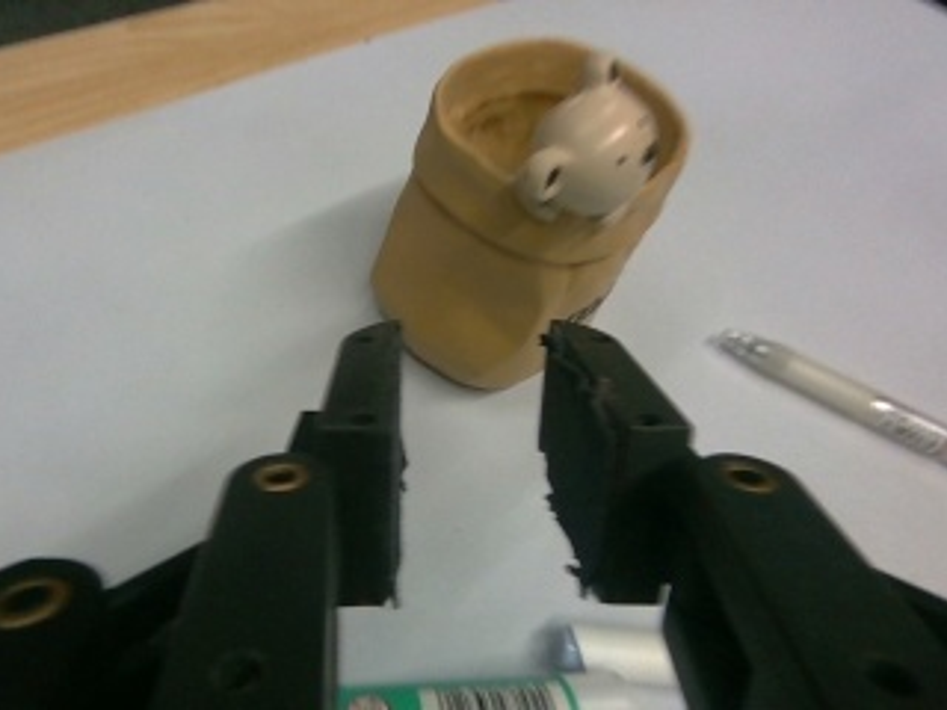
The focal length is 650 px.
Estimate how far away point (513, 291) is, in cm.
17.3
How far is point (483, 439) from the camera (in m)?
0.201
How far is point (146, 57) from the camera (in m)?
0.315
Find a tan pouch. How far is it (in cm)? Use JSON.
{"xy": [486, 273], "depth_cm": 17.3}
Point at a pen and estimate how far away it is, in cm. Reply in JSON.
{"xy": [933, 439], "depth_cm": 22.2}
